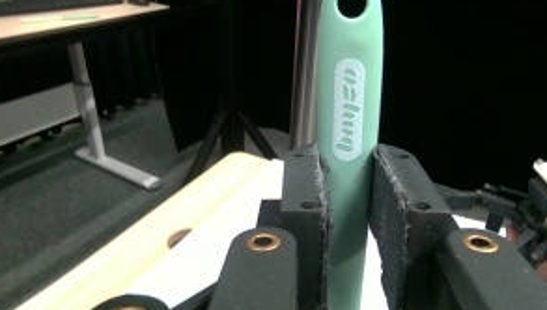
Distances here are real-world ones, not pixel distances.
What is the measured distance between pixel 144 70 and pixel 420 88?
6.515 feet

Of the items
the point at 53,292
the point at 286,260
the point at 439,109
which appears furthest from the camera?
the point at 439,109

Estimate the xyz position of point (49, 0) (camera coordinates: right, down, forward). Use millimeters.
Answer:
(-810, -561, 1549)

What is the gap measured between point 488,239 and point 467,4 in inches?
61.46

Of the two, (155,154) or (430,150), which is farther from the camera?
(155,154)

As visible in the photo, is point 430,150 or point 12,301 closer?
point 12,301

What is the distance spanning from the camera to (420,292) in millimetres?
77

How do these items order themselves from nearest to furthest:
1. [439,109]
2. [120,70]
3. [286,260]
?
1. [286,260]
2. [439,109]
3. [120,70]

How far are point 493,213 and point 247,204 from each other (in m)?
0.350

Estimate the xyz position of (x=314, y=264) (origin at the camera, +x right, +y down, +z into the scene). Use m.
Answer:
(0.008, 0.021, 0.077)

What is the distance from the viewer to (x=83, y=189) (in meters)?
1.947

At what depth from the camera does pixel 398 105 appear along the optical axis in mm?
1674

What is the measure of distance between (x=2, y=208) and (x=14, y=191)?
0.125 m

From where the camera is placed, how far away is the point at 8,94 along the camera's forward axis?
191.3 cm

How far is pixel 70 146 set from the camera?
2.281 metres

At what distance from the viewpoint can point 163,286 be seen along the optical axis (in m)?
0.497

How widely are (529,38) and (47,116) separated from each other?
202.8cm

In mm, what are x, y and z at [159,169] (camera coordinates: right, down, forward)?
(-578, 72, 2148)

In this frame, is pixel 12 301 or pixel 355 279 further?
pixel 12 301

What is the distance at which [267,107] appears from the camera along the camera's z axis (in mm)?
2140

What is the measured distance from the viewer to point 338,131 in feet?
0.310

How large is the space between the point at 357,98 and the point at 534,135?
168.8 cm

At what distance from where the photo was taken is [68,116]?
6.653ft
